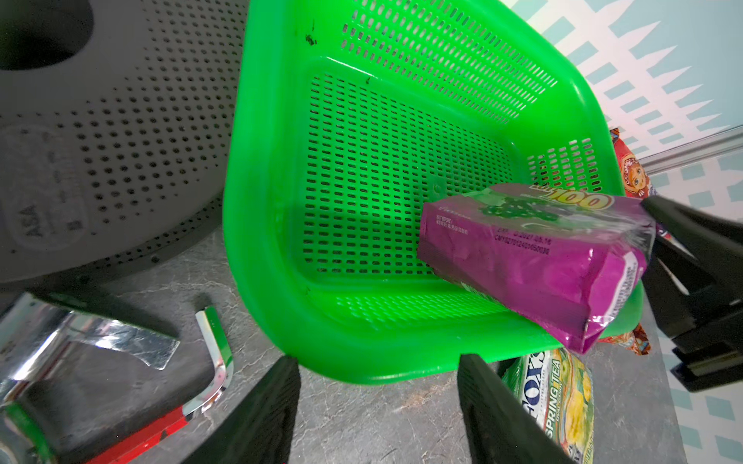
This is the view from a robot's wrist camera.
**Held up as a printed transparency and seen from its printed side, which side of the purple candy pack would the grey perforated disc be on, right or left?**
Left

**Does a tool sliding straight from the grey perforated disc to the purple candy pack move toward the image's right edge?**
Yes

**Suppose you tipped the photo onto its side so its top edge faced right. Which of the grey perforated disc or the purple candy pack would sit nearer the right edge?**
The grey perforated disc

**To drag a selection box from the center of the purple candy pack to the center of the grey perforated disc in top-origin pixel coordinates, would the y displacement be positive or negative?**
Negative

